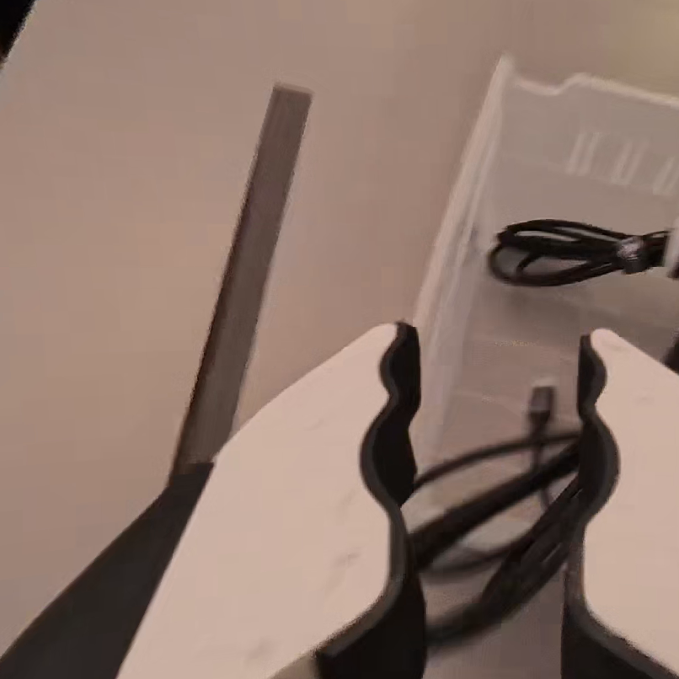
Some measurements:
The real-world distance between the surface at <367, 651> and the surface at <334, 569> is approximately 0.012 m.
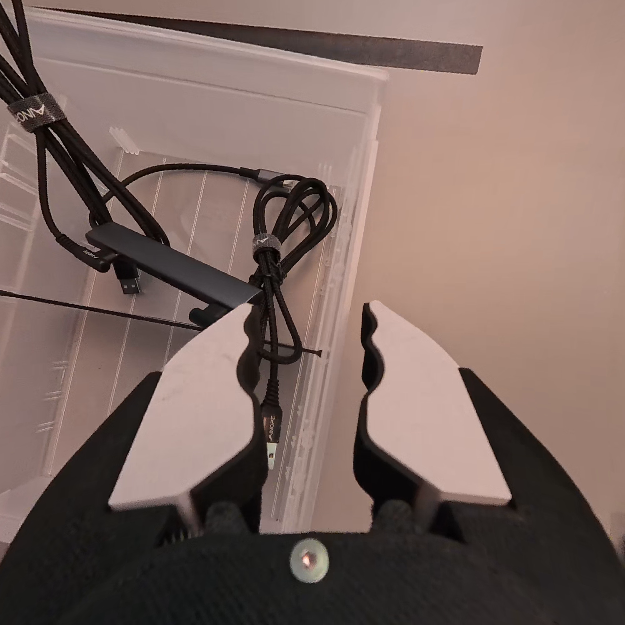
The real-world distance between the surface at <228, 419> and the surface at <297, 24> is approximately 0.335 m.
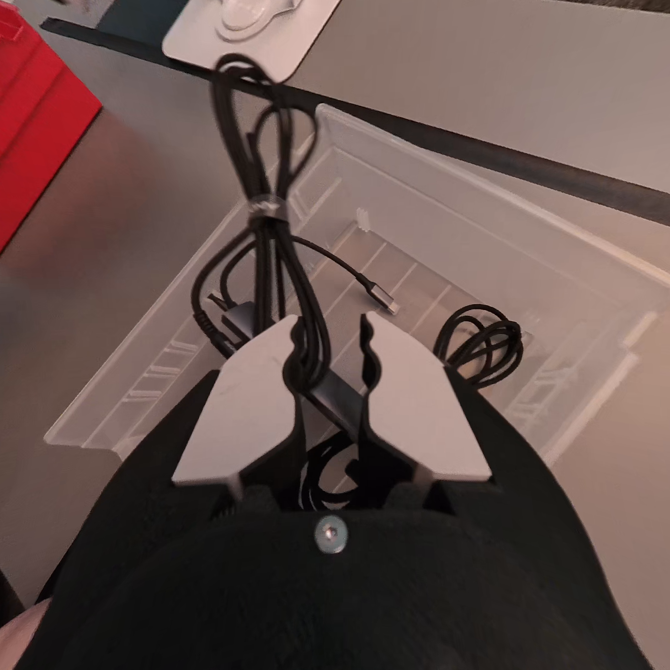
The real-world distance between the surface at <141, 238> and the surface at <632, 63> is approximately 0.501 m.
